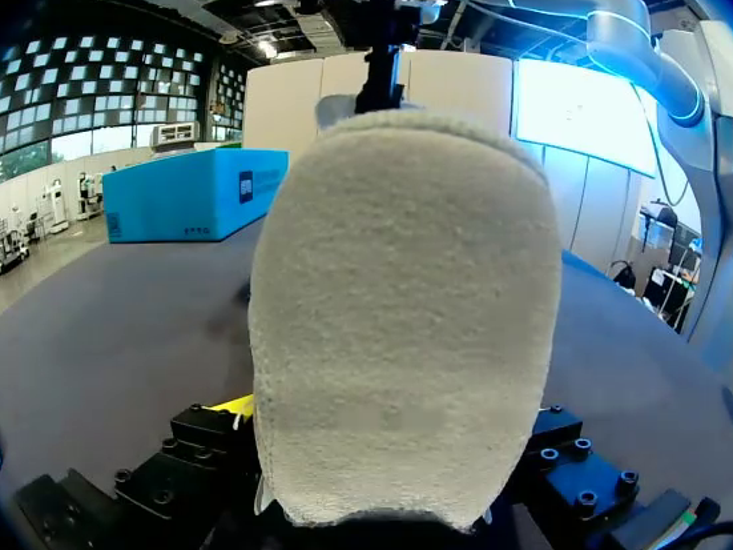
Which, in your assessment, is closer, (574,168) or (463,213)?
(463,213)

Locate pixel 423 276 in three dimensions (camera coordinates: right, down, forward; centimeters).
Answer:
(0.9, 0.0, 4.3)

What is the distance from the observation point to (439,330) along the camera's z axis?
0.044 metres

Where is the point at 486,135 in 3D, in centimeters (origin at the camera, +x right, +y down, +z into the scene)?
(2.0, -2.5, 4.1)

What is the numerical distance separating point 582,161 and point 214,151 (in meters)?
2.593

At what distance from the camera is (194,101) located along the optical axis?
4.467 metres

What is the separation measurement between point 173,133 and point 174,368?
388.0 centimetres

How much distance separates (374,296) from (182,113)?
6850 millimetres

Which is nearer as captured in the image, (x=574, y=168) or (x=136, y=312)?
(x=136, y=312)

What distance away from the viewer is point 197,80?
429.6 cm

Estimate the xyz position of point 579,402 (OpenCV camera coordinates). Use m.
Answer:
(0.136, 0.080, 0.128)

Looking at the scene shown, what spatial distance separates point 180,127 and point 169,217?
3571 mm

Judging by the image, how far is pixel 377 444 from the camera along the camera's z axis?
46 millimetres

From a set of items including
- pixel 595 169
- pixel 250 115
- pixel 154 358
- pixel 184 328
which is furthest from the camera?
pixel 250 115

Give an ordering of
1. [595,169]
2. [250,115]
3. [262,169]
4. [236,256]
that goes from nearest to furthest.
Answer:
[236,256] < [262,169] < [595,169] < [250,115]

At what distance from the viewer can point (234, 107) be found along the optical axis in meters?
5.045

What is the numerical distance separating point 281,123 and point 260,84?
531mm

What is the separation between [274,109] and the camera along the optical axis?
2226 mm

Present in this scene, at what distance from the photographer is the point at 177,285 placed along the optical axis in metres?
0.250

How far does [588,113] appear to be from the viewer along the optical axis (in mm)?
1179

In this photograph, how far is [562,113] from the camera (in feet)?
4.332

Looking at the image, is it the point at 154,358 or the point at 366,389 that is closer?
the point at 366,389

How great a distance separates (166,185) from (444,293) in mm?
469
